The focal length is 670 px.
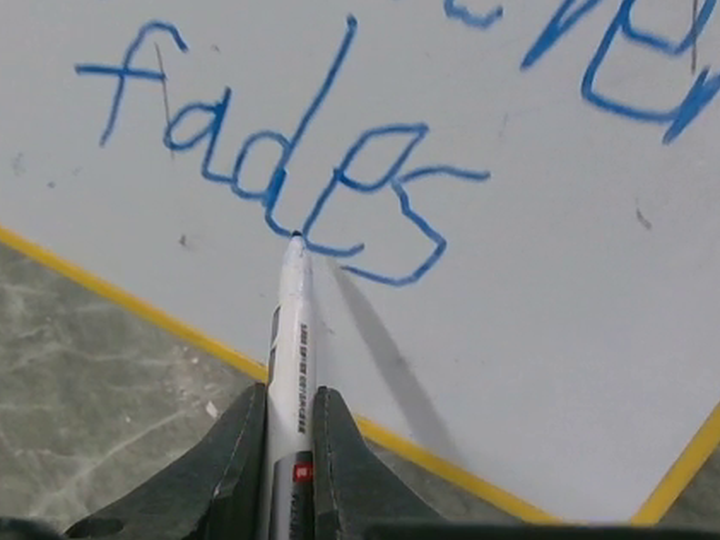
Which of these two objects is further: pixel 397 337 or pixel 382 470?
pixel 397 337

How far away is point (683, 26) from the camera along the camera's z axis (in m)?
0.155

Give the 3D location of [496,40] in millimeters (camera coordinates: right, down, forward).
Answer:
(32, -55, 167)

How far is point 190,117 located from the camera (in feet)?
0.650

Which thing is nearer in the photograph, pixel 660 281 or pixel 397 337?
pixel 660 281

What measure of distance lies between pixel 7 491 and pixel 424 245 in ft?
0.959

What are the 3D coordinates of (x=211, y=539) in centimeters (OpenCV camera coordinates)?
(-1.7, 3.0, 7.2)

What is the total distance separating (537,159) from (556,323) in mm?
43

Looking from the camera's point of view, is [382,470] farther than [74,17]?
No

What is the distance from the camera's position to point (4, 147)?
220 millimetres

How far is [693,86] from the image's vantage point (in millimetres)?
157

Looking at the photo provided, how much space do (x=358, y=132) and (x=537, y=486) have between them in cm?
11.1

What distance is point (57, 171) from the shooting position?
0.217 metres

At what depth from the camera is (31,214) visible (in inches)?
8.84

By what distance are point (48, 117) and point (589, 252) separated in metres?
0.167

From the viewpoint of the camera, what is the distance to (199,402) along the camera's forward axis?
34.8 centimetres

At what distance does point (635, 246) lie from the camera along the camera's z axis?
16.8 centimetres

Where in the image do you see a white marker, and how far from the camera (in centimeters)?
[295, 340], 14.4 centimeters
